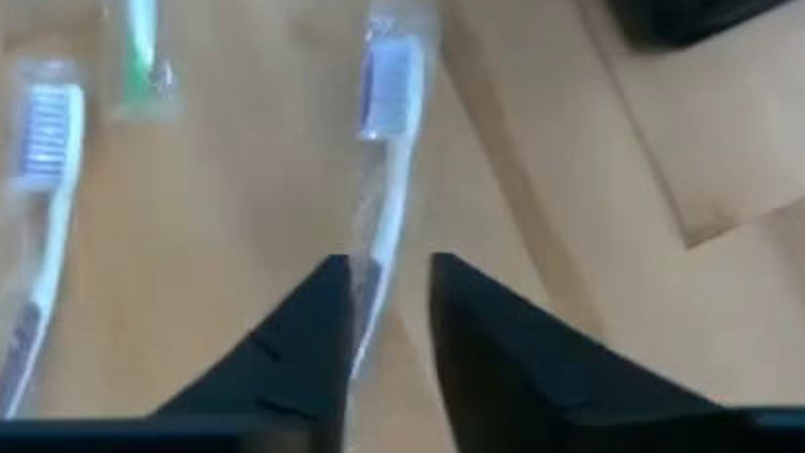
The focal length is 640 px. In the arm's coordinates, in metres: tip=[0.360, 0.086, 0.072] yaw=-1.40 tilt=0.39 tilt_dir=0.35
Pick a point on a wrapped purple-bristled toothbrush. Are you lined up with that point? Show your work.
Wrapped purple-bristled toothbrush: at (384, 185)
Where the gripper would land: (396, 242)
Offset right in the picture ≈ -0.004 m
Offset up in the picture ≈ 0.018 m
Picture right, in the arm's axes = (cos(yaw), sin(yaw)) = (cos(-1.40), sin(-1.40)) = (0.170, -0.985)
Picture up, in the arm's axes = (-sin(yaw), cos(yaw)) = (0.985, 0.170)
Move = offset right × picture right + offset up × picture up = -0.004 × (0.170, -0.985) + 0.018 × (0.985, 0.170) = (0.017, 0.007) m
Goal = tip + move = (0.360, 0.086) + (0.017, 0.007) = (0.377, 0.093) m
Distance to move = √(0.017² + 0.007²) = 0.018 m
Lined up (within 0.02 m)? 0.018 < 0.02, so yes
